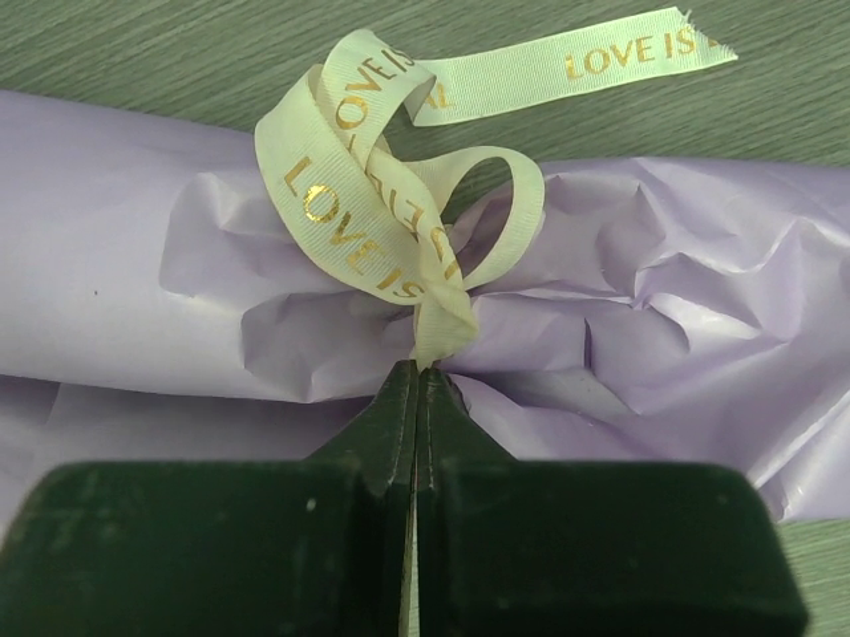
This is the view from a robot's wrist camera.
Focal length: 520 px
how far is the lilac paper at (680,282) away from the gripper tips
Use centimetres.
approx 8.9 cm

